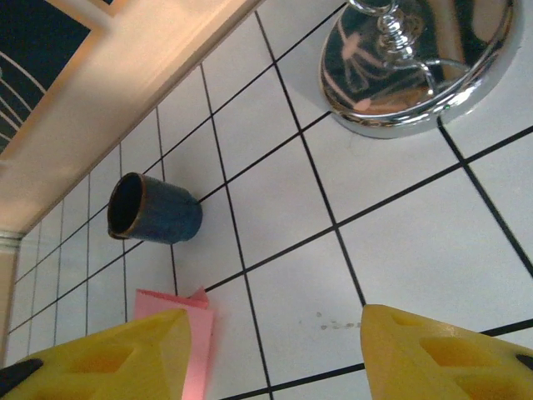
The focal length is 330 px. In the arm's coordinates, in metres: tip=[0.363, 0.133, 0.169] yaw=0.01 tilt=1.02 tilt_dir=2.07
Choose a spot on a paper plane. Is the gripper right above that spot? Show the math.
Paper plane: at (201, 342)
Where the gripper would land: (424, 328)
Offset right in the picture ≈ -0.195 m
Offset up in the picture ≈ -0.007 m
Picture right, in the arm's axes = (cos(yaw), sin(yaw)) = (cos(0.01), sin(0.01)) = (1.000, 0.010)
Picture up, in the arm's axes = (-sin(yaw), cos(yaw)) = (-0.010, 1.000)
Move = offset right * picture right + offset up * picture up = -0.195 * (1.000, 0.010) + (-0.007) * (-0.010, 1.000) = (-0.195, -0.009) m
Goal = tip + move = (0.363, 0.133) + (-0.195, -0.009) = (0.168, 0.124) m
Distance to move = sqrt((-0.195)^2 + (-0.009)^2) = 0.195 m
Lined up (within 0.02 m)? 0.195 >= 0.02, so no
